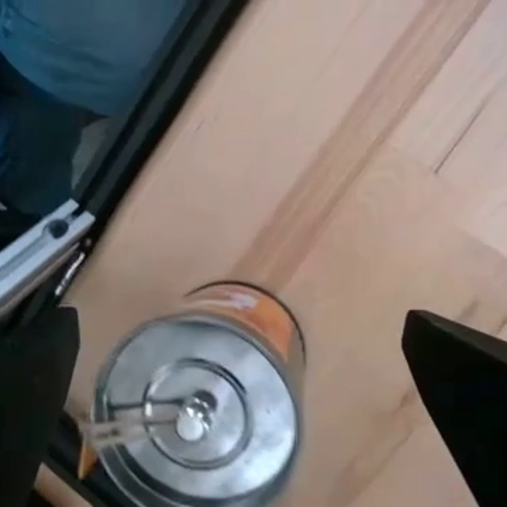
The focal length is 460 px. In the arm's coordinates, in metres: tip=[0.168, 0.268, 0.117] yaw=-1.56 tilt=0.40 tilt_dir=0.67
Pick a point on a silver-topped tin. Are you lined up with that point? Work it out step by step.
Silver-topped tin: at (195, 409)
Going straight down, the gripper lands at: (288, 274)
Error right in the image ≈ -0.025 m
Error up in the image ≈ -0.040 m
Image right, in the arm's axes = (cos(yaw), sin(yaw)) = (cos(-1.56), sin(-1.56)) = (0.011, -1.000)
Image up, in the arm's axes = (-sin(yaw), cos(yaw)) = (1.000, 0.011)
Move = error right × image right + error up × image up = -0.025 × (0.011, -1.000) + (-0.040) × (1.000, 0.011) = (-0.040, 0.025) m
Goal = tip + move = (0.168, 0.268) + (-0.040, 0.025) = (0.128, 0.293) m
Length of the move = √((-0.040)² + 0.025²) = 0.047 m
Lined up (within 0.02 m)? 0.047 ≥ 0.02, so no
